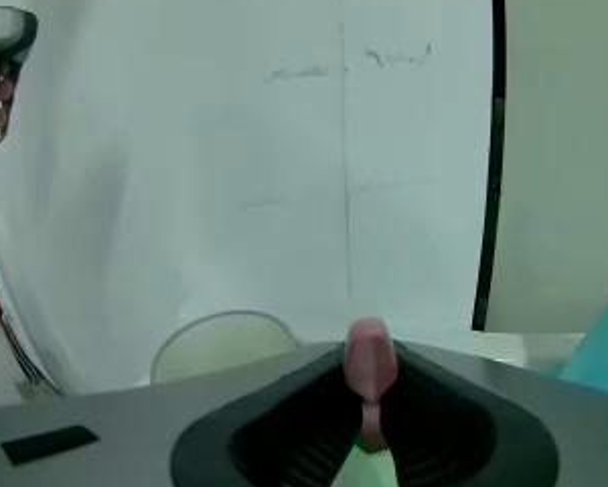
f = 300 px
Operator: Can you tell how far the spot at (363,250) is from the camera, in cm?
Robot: I'd estimate 22.7 cm.
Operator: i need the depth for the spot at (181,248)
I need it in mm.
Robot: It's about 325 mm away.
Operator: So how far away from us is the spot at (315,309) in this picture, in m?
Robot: It's roughly 0.272 m from the lens.
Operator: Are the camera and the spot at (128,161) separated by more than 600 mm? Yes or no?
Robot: No.
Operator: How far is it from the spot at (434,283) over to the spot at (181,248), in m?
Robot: Approximately 0.251 m.
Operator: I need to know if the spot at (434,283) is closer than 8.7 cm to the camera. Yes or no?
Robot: No.
